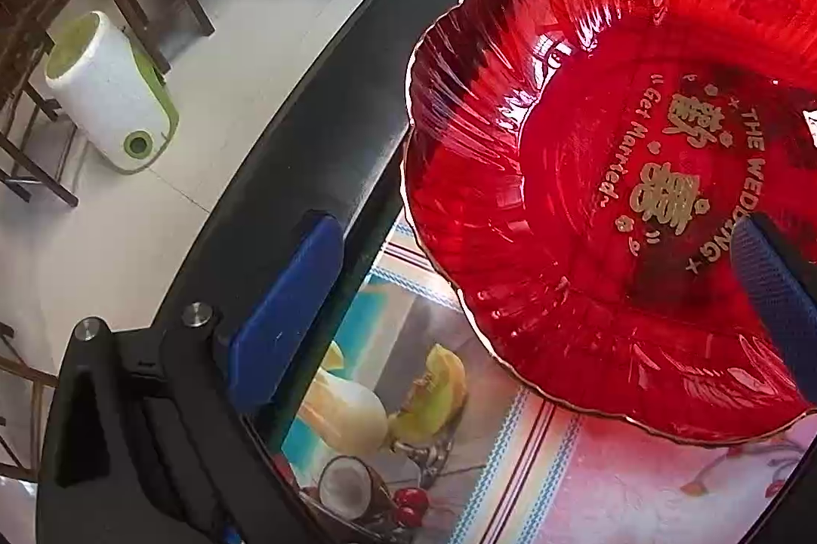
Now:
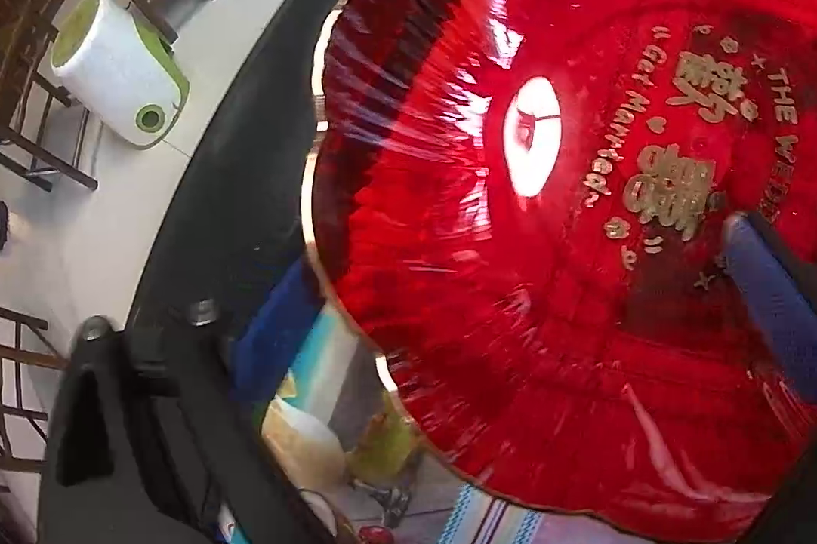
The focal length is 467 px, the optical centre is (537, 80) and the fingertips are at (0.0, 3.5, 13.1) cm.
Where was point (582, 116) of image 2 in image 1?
[596, 139]
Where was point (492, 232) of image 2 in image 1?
[529, 221]
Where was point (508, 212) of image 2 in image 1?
[540, 208]
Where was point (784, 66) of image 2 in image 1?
[754, 107]
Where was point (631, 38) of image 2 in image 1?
[634, 82]
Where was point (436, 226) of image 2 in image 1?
[490, 214]
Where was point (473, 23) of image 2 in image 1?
[515, 61]
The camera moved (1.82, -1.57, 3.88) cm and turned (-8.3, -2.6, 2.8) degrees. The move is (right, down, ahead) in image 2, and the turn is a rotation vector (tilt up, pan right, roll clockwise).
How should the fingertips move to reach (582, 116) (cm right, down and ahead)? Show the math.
In image 1: (596, 139)
Lens distortion: small
Corrected for the turn = (596, 139) rotated by (8.3, 2.6, -2.8) degrees = (618, 68)
Shift in y = 68 - 116 = -48 px
Pixels from centre = 68 - 80 = -12 px
Depth = (focal length · move down - pixels from centre · move ahead) / shift = (467 · (-1.57) - (-12) · 3.88) / (-48) = (-733.19 - (-46.56)) / (-48) = -686.63 / (-48) = 14.3 cm
Right of the camera = (x - centre x) · depth / focal length = (582 - 537) · 14.3 / 467 = 1.4 cm
Down from the camera = (y - centre y) · depth / focal length = (116 - 80) · 14.3 / 467 = 1.1 cm
From the fingertips = (right, down, depth) - fingertips = (1.4, 1.1, 14.3) - (0.0, 3.5, 13.1) = (1.4, -2.4, 1.2) cm
Between the fingers? no
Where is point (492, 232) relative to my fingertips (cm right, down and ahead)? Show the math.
In image 1: (529, 221)
Lens distortion: small
Corrected for the turn = (529, 221) rotated by (8.3, 2.6, -2.8) degrees = (555, 150)
Shift in y = 150 - 232 = -82 px
Pixels from centre = 150 - 80 = 70 px
Depth = (focal length · move down - pixels from centre · move ahead) / shift = (467 · (-1.57) - 70 · 3.88) / (-82) = (-733.19 - 271.6) / (-82) = -1004.79 / (-82) = 12.3 cm
Right of the camera = (x - centre x) · depth / focal length = (492 - 537) · 12.3 / 467 = -1.2 cm
Down from the camera = (y - centre y) · depth / focal length = (232 - 80) · 12.3 / 467 = 4.0 cm
From the fingertips = (right, down, depth) - fingertips = (-1.2, 4.0, 12.3) - (0.0, 3.5, 13.1) = (-1.2, 0.5, -0.8) cm
Between the fingers? yes
